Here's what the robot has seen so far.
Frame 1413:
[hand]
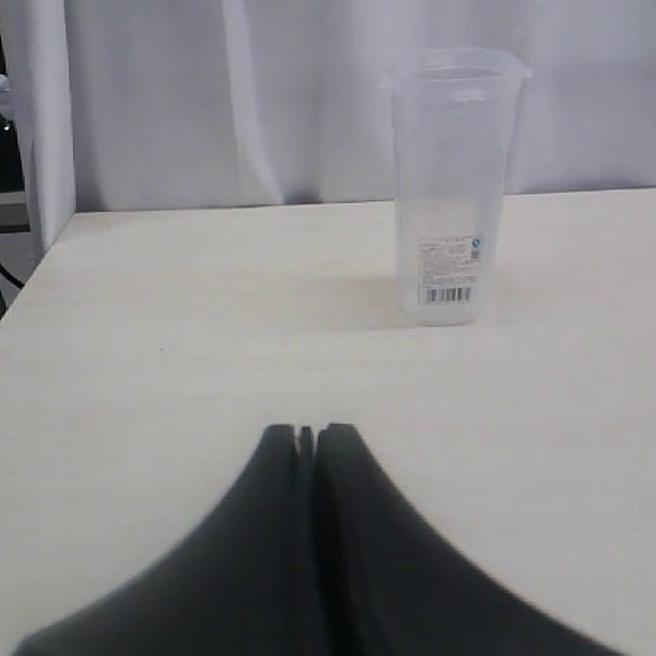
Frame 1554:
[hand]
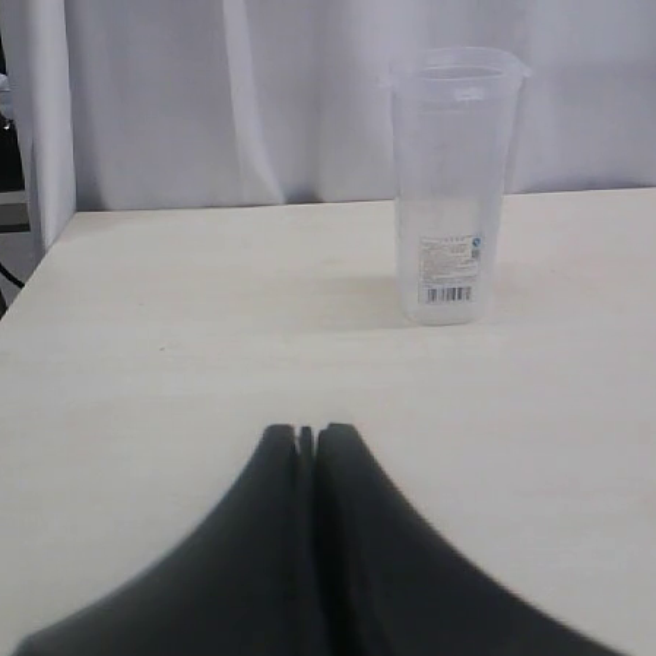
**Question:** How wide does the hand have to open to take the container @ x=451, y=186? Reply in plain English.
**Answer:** The container @ x=451, y=186 measures 6.8 centimeters across.

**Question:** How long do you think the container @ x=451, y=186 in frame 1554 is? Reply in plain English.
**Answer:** Judging from the image, the container @ x=451, y=186 in frame 1554 is about 18.3 centimeters long.

